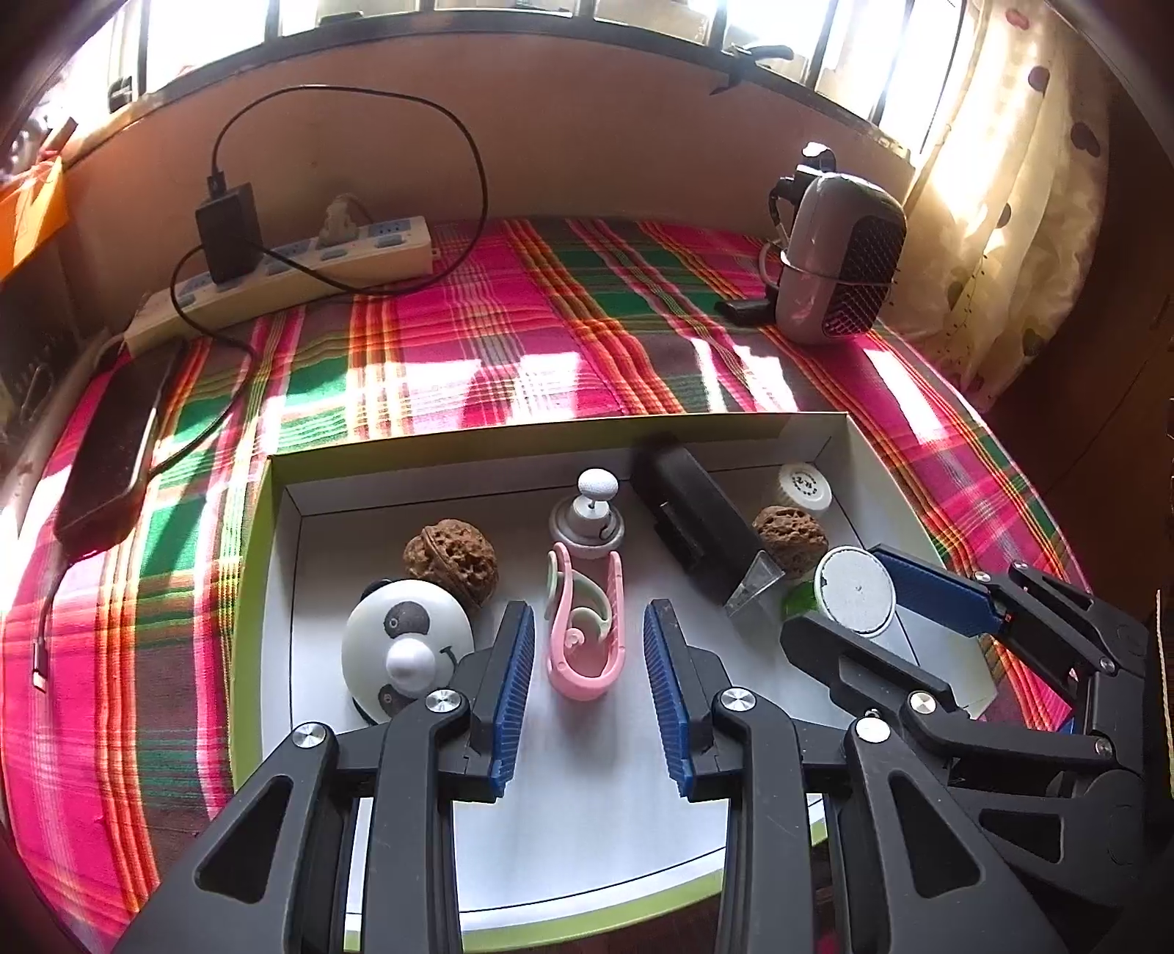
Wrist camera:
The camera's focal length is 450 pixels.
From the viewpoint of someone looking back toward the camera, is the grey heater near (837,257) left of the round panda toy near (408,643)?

yes

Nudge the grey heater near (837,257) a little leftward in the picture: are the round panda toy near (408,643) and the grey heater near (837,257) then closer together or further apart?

closer together

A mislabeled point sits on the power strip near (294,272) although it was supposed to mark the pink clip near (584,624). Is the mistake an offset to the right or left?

left

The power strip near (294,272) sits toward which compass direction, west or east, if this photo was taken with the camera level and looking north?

west

